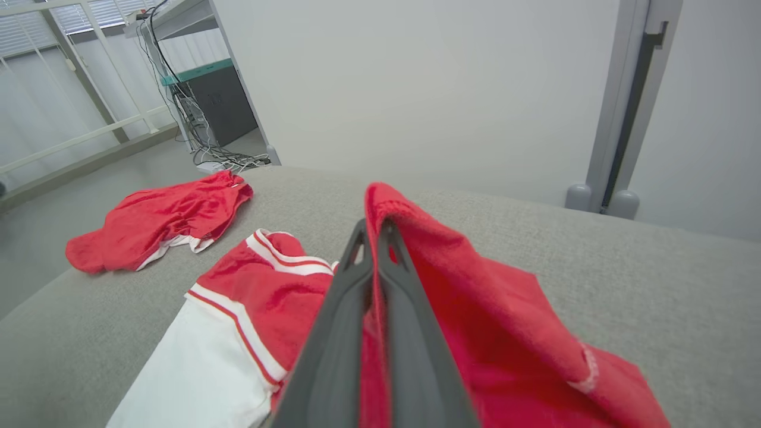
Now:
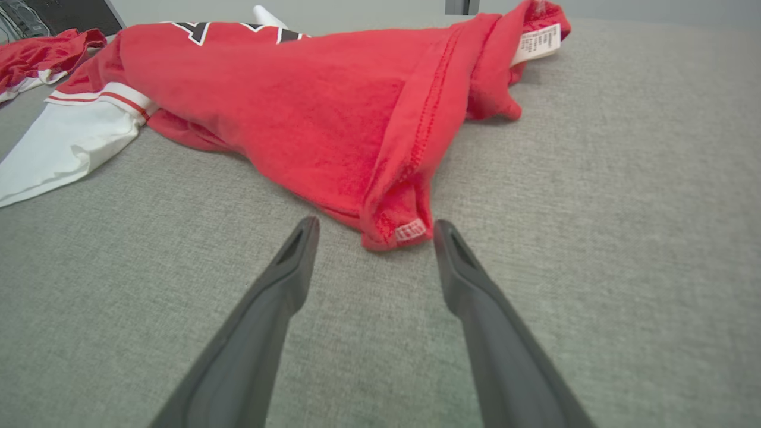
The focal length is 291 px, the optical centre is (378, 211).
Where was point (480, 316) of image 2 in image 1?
on the gripper
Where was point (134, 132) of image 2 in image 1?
[268, 409]
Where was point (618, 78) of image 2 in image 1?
out of view
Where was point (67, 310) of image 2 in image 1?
out of view
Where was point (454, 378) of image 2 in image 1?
out of view
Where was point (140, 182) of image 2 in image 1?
out of view
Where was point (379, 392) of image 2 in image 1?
out of view
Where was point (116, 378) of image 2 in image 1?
out of view
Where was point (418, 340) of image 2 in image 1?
out of view
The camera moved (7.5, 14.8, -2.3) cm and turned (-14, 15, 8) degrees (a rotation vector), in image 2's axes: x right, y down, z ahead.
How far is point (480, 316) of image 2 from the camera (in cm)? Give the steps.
In image 1: it moves with the camera, so can't triangulate
Estimated depth ≈ 7.2 cm
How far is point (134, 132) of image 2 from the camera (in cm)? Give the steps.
In image 1: (268, 409)
Lens distortion: small
Corrected for the turn = (268, 409) rotated by (14, -15, -8) degrees = (218, 353)
Shift in y = 353 - 132 = 221 px
Pixels from centre = 353 - 211 = 142 px
Depth = (focal length × move down - pixels from centre × move ahead) / shift = (291 × 14.8 - 142 × (-2.3)) / 221 = (4306.8 - (-326.6)) / 221 = 4633.4 / 221 = 21.0 cm
